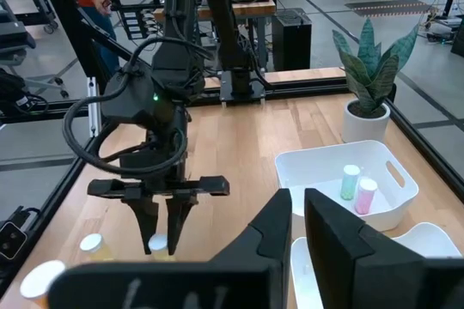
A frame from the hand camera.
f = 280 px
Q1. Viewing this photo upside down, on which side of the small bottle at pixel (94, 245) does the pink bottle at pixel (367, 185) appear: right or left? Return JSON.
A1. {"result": "left"}

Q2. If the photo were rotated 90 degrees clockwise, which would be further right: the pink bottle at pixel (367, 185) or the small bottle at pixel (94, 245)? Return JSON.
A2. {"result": "the pink bottle"}

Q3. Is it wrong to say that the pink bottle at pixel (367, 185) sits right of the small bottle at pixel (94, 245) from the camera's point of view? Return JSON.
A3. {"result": "no"}

